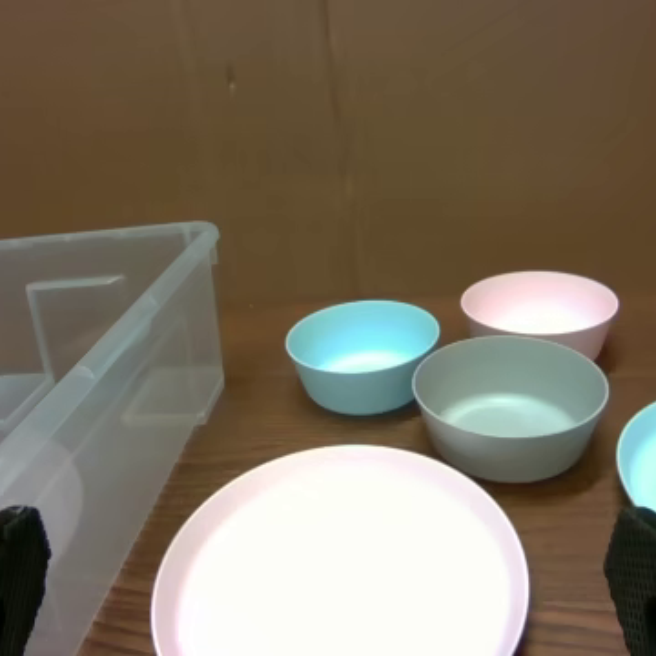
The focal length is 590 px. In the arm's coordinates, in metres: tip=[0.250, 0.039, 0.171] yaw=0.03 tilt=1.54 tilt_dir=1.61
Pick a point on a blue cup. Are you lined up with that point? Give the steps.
Blue cup: pixel (358, 345)
Where the gripper would land if lowered straight down: below the picture
Offset right in the picture ≈ 0.009 m
Offset up in the picture ≈ 0.390 m
Picture right, in the arm's axes = (cos(yaw), sin(yaw)) = (cos(0.03), sin(0.03)) = (1.000, 0.030)
Picture up, in the arm's axes = (-sin(yaw), cos(yaw)) = (-0.030, 1.000)
Move = offset right × picture right + offset up × picture up = 0.009 × (1.000, 0.030) + 0.390 × (-0.030, 1.000) = (-0.003, 0.390) m
New position = tip + move = (0.250, 0.039) + (-0.003, 0.390) = (0.247, 0.429) m
Distance to move = √((-0.003)² + 0.390²) = 0.390 m
Lined up (within 0.02 m)? 0.390 ≥ 0.02, so no
